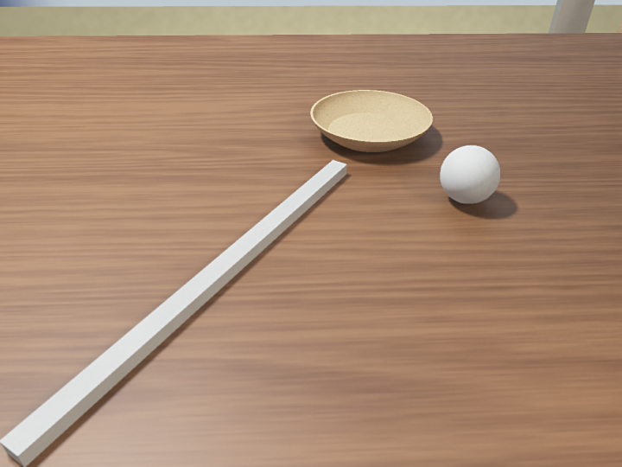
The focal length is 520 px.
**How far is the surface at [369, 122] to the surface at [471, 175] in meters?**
0.16

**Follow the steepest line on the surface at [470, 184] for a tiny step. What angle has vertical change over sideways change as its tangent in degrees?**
80

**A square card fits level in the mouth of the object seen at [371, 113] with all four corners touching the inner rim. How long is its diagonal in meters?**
0.11

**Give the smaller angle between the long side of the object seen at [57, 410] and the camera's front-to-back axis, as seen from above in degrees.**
31

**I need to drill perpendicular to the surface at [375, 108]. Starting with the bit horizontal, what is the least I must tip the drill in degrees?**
51

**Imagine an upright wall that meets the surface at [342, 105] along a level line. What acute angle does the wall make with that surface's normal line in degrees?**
45

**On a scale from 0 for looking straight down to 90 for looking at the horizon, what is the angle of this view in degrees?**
53

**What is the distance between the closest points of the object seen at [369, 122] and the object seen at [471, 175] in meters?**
0.05

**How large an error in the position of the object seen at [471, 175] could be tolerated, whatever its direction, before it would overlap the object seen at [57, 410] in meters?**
0.07

